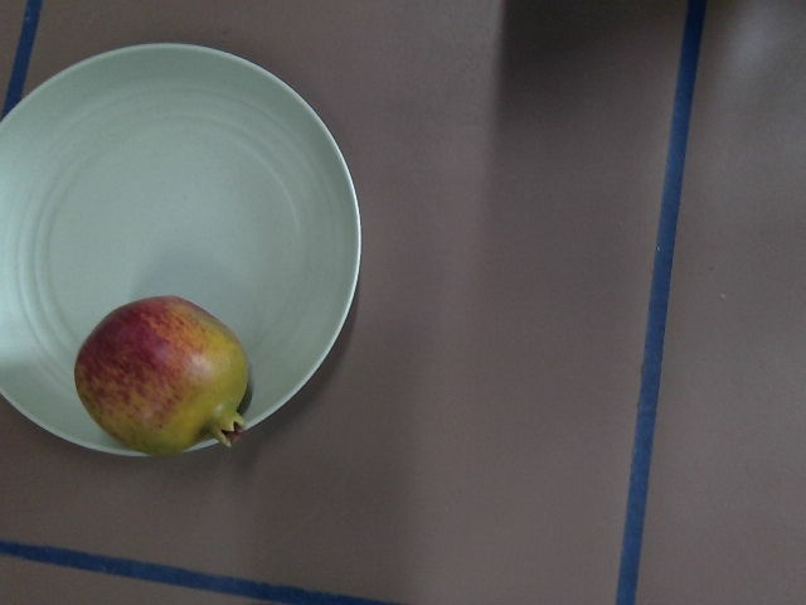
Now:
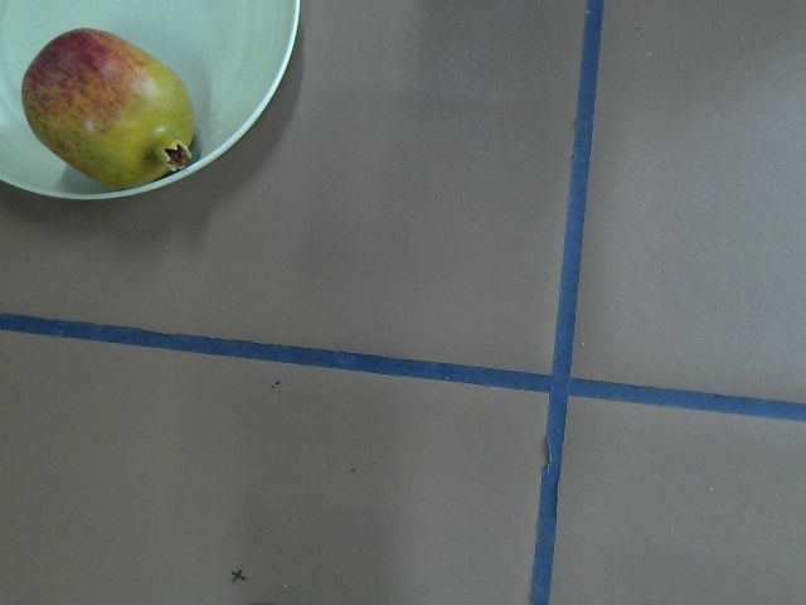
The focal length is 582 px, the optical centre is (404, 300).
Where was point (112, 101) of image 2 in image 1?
[170, 398]
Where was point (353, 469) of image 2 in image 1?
out of view
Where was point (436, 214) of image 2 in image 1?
[494, 461]
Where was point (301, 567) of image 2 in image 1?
out of view
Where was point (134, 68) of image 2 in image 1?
[192, 358]
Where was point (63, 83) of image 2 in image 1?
[120, 380]
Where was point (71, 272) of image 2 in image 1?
[115, 507]
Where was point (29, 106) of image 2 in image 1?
[83, 395]
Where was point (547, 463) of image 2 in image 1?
out of view
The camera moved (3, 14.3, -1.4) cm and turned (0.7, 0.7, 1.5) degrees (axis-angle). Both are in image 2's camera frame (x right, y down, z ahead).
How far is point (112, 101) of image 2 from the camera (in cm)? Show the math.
Match in image 1: (170, 398)
Lens distortion: small
With the camera's turn undone = (170, 398) rotated by (-0.7, -0.7, -1.5) degrees = (164, 412)
Parallax in y = 412 - 101 = 311 px
Pixels from centre = 412 - 300 = 112 px
Depth = (focal length * move down - pixels from centre * move ahead) / parallax = (582 * 14.3 - 112 * (-1.4)) / 311 = (8322.6 - (-156.8)) / 311 = 8479.4 / 311 = 27.3 cm
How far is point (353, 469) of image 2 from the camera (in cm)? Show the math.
Match in image 1: out of view, so can't triangulate
Depth by eye: about 33.0 cm
